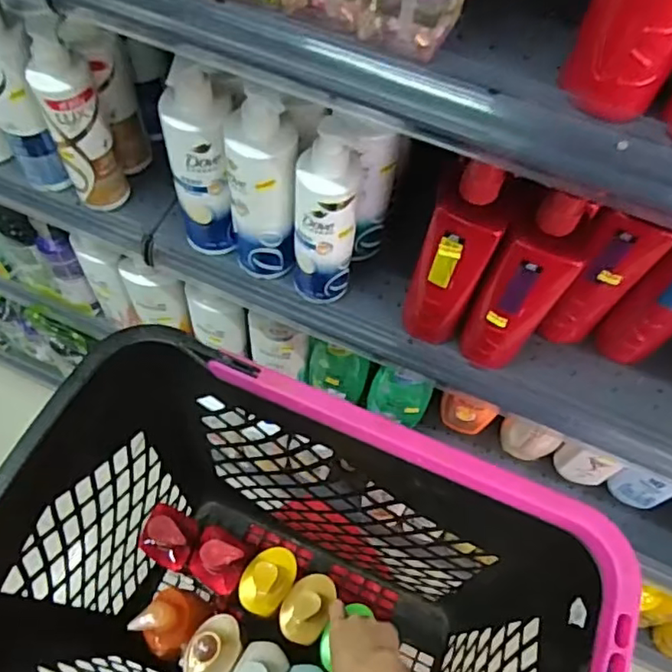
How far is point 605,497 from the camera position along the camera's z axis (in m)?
0.99

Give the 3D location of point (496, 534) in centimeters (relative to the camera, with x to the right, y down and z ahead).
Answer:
(17.2, 22.0, 61.7)

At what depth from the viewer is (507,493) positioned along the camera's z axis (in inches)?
21.55

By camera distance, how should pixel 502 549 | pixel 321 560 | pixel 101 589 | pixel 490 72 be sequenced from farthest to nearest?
pixel 321 560
pixel 101 589
pixel 502 549
pixel 490 72

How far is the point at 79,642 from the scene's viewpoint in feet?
2.08

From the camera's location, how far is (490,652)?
68.4 centimetres

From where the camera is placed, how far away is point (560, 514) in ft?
1.74

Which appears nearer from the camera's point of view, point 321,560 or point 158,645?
point 158,645

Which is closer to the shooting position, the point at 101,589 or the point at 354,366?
the point at 101,589

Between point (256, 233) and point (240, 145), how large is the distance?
11.0cm

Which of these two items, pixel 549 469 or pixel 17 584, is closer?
pixel 17 584

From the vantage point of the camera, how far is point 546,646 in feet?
1.84

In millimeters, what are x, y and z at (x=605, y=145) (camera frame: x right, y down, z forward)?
(180, -119, 447)

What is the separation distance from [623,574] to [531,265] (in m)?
0.28

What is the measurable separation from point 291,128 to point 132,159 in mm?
286

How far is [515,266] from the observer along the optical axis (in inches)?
23.10

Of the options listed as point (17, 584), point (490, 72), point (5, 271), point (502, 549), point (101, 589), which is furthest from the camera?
point (5, 271)

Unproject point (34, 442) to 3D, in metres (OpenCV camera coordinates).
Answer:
(-0.288, 0.106, 0.537)

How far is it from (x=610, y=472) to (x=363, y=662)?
0.62m

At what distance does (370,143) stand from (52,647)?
656 millimetres

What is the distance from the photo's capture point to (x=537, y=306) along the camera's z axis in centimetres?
62.1

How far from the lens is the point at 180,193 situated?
715mm

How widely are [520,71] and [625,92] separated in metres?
0.07
